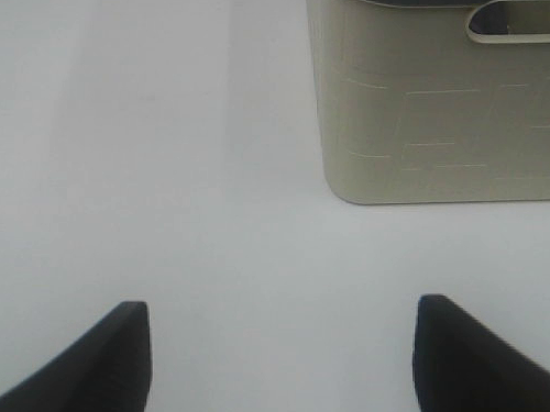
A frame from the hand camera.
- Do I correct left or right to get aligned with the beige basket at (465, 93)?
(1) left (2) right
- (2) right
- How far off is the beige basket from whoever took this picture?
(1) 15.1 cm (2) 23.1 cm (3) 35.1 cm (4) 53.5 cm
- (3) 35.1 cm
